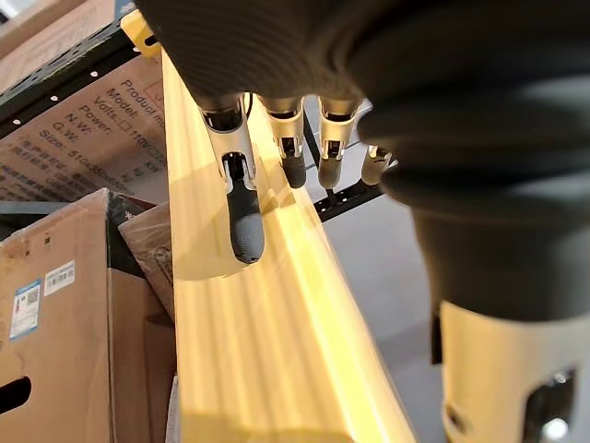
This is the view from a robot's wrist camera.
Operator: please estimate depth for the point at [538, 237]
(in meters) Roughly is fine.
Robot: 0.04 meters
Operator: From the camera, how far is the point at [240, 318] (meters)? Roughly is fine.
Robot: 0.11 meters
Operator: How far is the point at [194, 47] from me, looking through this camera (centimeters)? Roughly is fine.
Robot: 6 centimeters
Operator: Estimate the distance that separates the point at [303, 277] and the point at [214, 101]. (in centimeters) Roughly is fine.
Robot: 7 centimeters
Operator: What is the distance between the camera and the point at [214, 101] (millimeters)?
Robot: 85 millimeters
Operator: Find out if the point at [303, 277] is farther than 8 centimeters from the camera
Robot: yes
